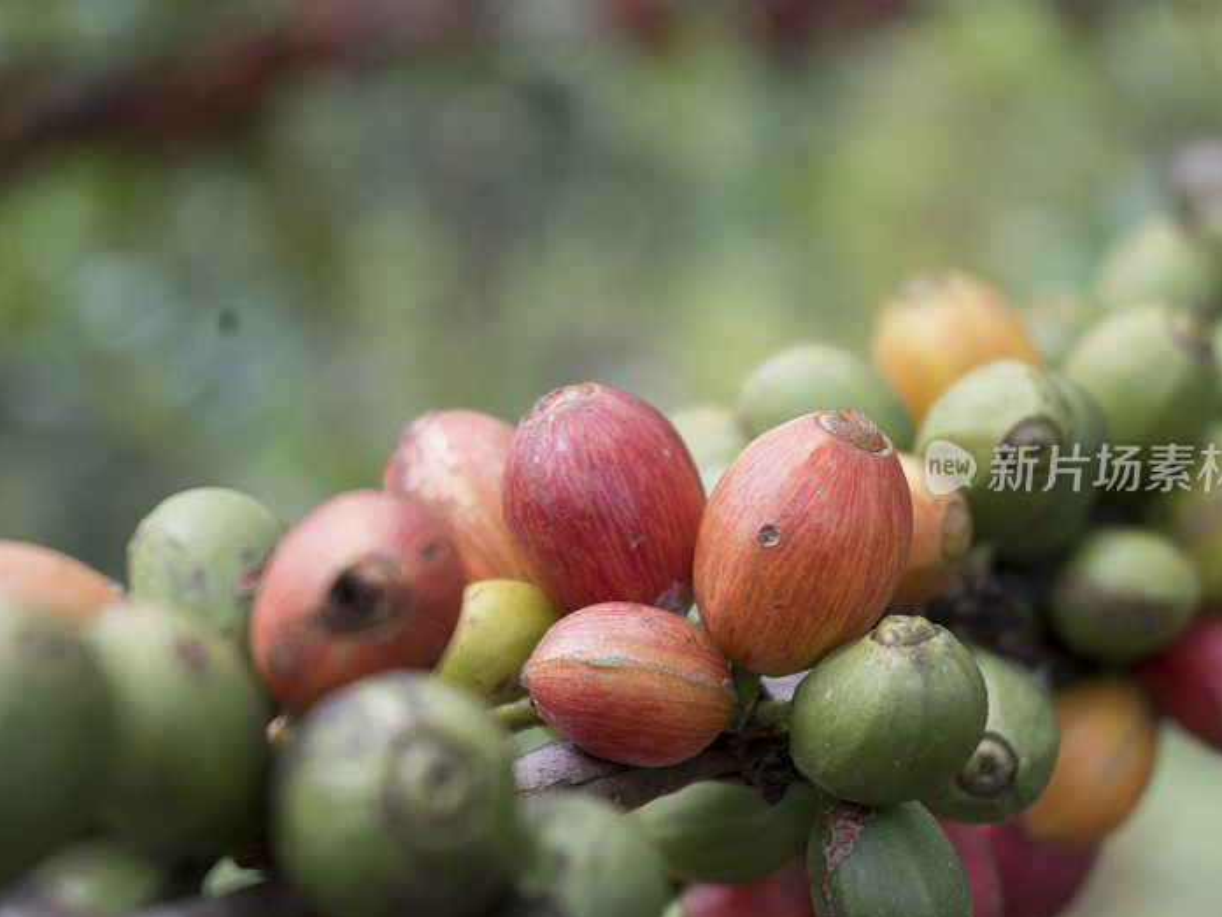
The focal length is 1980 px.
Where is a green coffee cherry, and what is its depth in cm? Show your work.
Location: (181, 733)
Endpoints: (153, 605), (209, 856)
Span in pixels = √((209 - 153)² + (856 - 605)²) = 257 px
True span ≈ 1.3 cm
Depth = focal length × true span / span in pixels = 1980 × 1.3 / 257 = 10.0 cm
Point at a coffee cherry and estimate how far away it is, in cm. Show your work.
Location: (803, 542)
Endpoints: (740, 665), (863, 416)
Span in pixels = √((863 - 740)² + (665 - 416)²) = 278 px
True span ≈ 1.6 cm
Depth = focal length × true span / span in pixels = 1980 × 1.6 / 278 = 11.4 cm
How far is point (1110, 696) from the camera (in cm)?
15.7
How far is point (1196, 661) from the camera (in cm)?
15.9
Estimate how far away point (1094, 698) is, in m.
0.157
